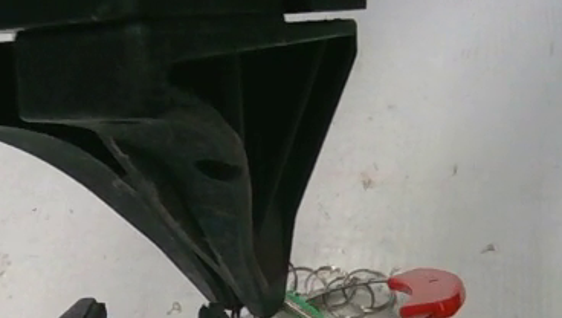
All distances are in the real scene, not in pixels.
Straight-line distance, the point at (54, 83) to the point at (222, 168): 4.1 centimeters.
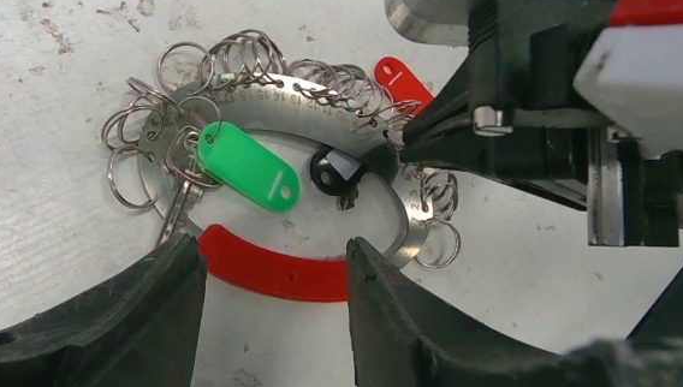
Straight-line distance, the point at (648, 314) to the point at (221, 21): 29.8 centimeters.
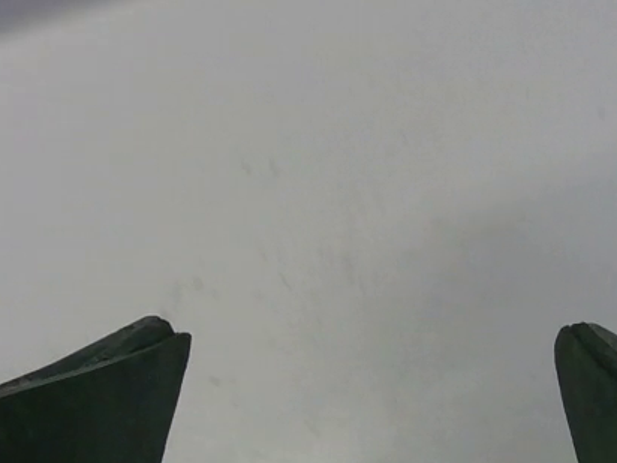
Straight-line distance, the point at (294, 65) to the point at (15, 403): 35.8 centimeters.
